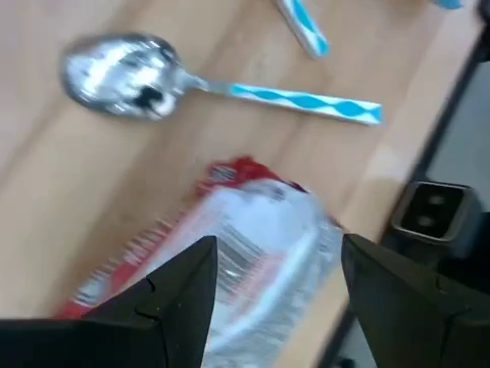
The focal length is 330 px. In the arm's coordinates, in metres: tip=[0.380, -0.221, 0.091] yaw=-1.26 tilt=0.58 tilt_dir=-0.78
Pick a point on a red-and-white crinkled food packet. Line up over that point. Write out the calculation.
Red-and-white crinkled food packet: at (267, 220)
Spot straight below the gripper: (218, 222)
Gap right in the image ≈ 0.025 m
Gap up in the image ≈ -0.002 m
Image right, in the arm's axes = (cos(yaw), sin(yaw)) = (cos(-1.26), sin(-1.26)) = (0.306, -0.952)
Image up, in the arm's axes = (-sin(yaw), cos(yaw)) = (0.952, 0.306)
Move = gap right × image right + gap up × image up = 0.025 × (0.306, -0.952) + (-0.002) × (0.952, 0.306) = (0.006, -0.024) m
New position = tip + move = (0.380, -0.221) + (0.006, -0.024) = (0.386, -0.245) m
Length of the move = √(0.006² + (-0.024)²) = 0.025 m
Lined up before moving (within 0.02 m)? 0.025 ≥ 0.02, so no
